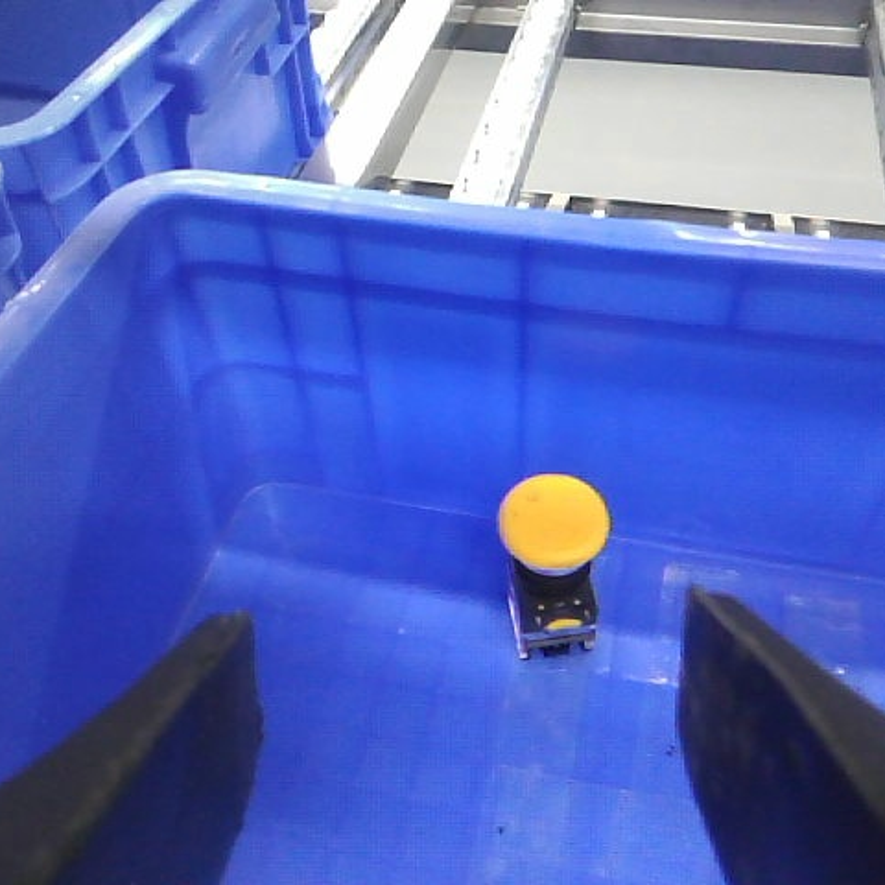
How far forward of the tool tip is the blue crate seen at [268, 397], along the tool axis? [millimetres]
Approx. 248 millimetres.

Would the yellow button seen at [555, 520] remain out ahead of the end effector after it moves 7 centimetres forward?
Yes

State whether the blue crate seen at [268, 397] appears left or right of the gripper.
I'd say left.

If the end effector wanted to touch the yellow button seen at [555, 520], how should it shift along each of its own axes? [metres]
Move the gripper 0.033 metres right, 0.066 metres down and 0.172 metres forward.

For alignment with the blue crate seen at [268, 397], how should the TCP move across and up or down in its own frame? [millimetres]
To line the gripper up with the blue crate seen at [268, 397] in its own frame, it should move 76 millimetres left and 47 millimetres down.

